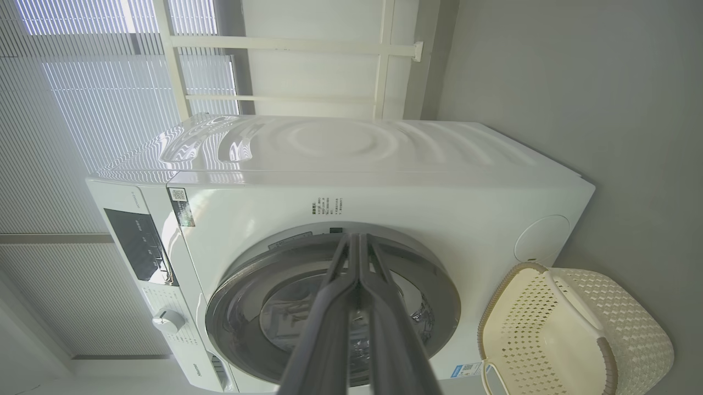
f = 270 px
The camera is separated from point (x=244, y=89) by 1254 millimeters.
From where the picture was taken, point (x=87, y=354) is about 1981 millimeters away.
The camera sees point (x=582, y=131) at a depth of 500 millimeters.
